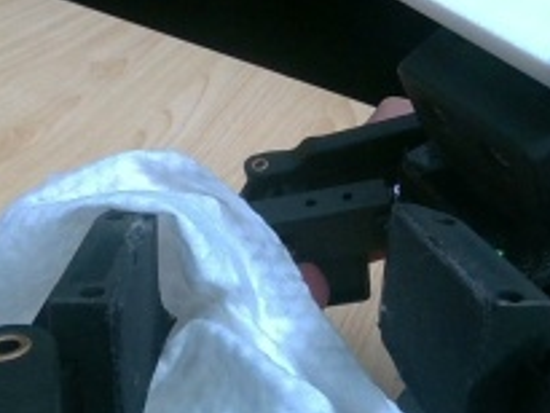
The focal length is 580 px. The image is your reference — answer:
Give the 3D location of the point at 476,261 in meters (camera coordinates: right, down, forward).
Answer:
(0.027, 0.008, 0.082)

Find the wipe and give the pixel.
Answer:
[242, 352]

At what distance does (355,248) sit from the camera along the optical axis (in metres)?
0.184

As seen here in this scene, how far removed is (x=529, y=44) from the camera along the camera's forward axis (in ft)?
0.398

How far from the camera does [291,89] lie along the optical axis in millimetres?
458

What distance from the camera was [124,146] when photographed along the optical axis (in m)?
0.361

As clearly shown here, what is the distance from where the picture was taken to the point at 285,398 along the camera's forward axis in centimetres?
8.4

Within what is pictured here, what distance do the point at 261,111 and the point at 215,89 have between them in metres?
0.041

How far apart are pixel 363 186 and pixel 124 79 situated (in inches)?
11.35

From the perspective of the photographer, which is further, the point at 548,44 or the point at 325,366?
the point at 548,44

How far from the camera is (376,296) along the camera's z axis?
0.304 m

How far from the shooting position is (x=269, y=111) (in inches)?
16.80

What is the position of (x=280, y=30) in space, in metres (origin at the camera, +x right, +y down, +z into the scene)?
(0.005, -0.226, 0.763)

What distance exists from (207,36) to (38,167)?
0.533 m

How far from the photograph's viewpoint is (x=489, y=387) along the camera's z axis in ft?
0.245

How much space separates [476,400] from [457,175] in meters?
0.099

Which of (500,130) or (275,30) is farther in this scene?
(275,30)

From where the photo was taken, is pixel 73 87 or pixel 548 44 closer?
pixel 548 44
